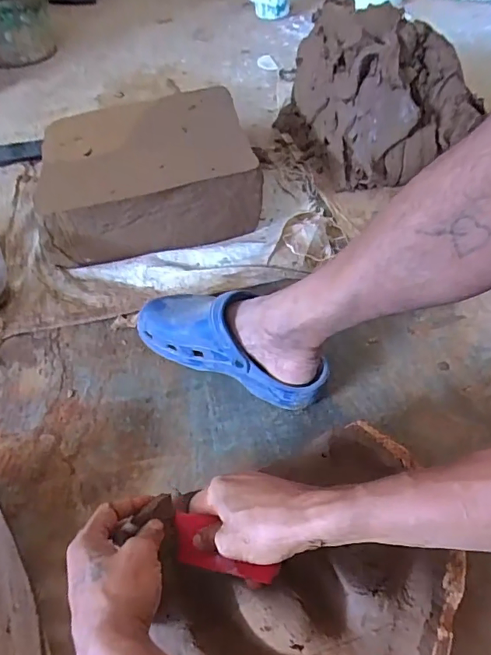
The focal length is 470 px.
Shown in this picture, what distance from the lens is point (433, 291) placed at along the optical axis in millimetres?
401

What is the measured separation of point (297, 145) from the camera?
3.136 feet

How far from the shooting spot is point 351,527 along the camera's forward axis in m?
0.319

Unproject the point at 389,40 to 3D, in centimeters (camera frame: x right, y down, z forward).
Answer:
(22.2, -43.0, 76.2)

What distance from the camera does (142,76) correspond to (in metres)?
1.182

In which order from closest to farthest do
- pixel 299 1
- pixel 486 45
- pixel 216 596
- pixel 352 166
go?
1. pixel 216 596
2. pixel 352 166
3. pixel 486 45
4. pixel 299 1

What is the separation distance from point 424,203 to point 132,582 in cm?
35.7

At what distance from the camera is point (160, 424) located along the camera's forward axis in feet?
1.912

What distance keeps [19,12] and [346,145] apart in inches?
35.90

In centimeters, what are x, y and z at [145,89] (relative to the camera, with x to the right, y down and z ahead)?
(-22.4, -53.6, 116.9)

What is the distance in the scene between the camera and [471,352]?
2.063 ft

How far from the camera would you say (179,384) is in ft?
2.047

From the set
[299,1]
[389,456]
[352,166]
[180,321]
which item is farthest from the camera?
[299,1]

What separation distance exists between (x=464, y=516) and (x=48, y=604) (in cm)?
40.3

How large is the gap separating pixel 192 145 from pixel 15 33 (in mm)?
786

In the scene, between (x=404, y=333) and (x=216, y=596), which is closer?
(x=216, y=596)

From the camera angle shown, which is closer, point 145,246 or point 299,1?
point 145,246

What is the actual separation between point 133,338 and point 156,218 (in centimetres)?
18.2

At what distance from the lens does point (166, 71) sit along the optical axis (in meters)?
1.237

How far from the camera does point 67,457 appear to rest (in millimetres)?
560

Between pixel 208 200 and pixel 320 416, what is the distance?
364 mm

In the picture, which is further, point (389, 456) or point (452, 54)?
point (452, 54)

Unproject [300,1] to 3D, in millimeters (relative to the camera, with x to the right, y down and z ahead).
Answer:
(183, -1019, 1624)
